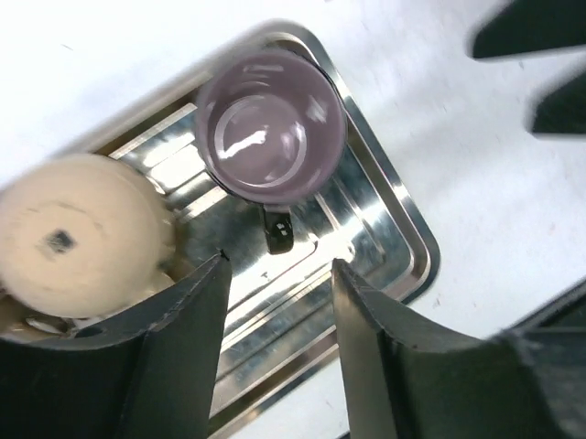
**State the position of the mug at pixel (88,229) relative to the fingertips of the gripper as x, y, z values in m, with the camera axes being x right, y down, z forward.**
(-0.103, -0.014, 0.042)

